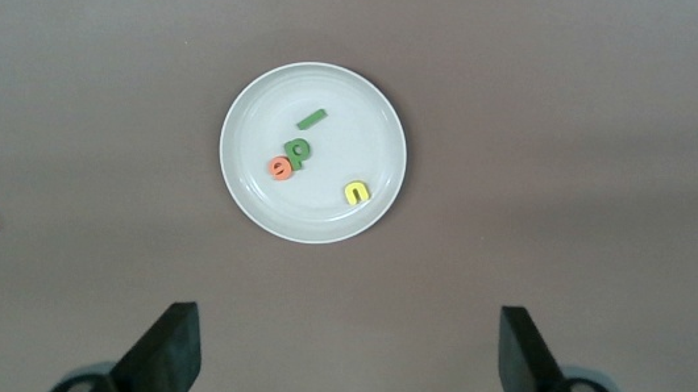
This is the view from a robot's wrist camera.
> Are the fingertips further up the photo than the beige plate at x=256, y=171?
No.
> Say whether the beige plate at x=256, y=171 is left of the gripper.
yes
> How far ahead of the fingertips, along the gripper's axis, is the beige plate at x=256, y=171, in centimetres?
About 40.0 cm along the axis.
